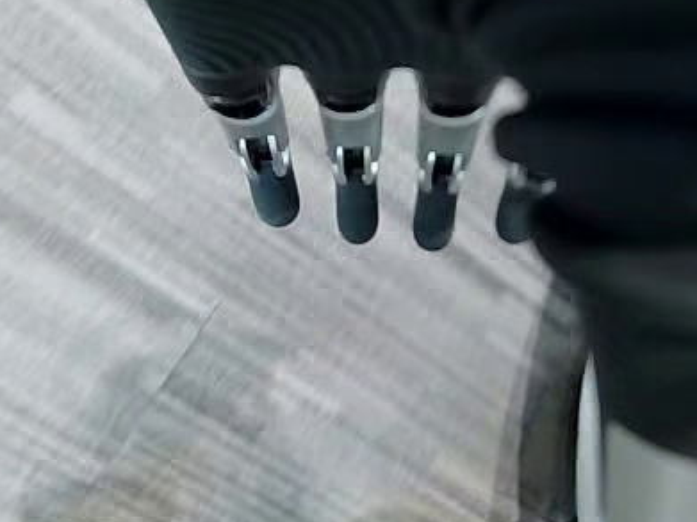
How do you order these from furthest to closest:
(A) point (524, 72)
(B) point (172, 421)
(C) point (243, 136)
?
(B) point (172, 421) → (C) point (243, 136) → (A) point (524, 72)

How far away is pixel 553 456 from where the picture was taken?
66.5cm

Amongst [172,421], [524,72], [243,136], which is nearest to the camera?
[524,72]

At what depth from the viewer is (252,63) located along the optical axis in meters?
0.102

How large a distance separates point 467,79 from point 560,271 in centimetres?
6.2

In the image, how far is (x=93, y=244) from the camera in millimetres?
584

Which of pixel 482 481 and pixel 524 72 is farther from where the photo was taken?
pixel 482 481

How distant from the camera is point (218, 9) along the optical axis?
0.086 meters

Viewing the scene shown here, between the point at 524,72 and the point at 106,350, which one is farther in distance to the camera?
the point at 106,350

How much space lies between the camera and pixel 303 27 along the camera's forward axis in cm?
8.7

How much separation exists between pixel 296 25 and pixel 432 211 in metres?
0.100

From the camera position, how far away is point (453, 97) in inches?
5.18

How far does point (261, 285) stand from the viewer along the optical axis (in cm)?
61.2

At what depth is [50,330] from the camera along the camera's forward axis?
0.557 meters

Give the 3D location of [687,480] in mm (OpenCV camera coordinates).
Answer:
(39, 26, 58)

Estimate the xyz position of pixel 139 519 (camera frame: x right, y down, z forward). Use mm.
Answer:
(-192, 242, 537)

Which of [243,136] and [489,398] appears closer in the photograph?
[243,136]

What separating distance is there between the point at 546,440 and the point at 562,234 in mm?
687

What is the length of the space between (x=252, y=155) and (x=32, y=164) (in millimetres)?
499

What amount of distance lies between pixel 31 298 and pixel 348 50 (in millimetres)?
553

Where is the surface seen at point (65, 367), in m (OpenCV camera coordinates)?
(-0.255, 0.100, 0.552)

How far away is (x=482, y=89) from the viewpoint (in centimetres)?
12.6
